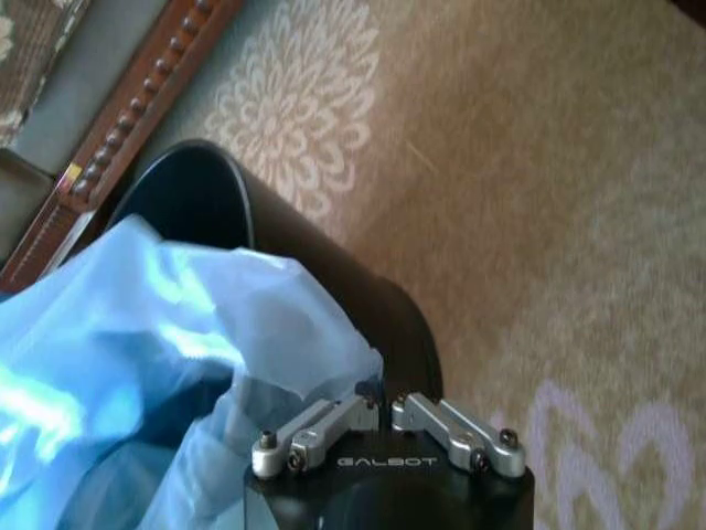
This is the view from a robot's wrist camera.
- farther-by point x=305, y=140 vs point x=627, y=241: 27 cm
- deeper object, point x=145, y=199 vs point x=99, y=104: point x=99, y=104
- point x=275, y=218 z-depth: 22 cm
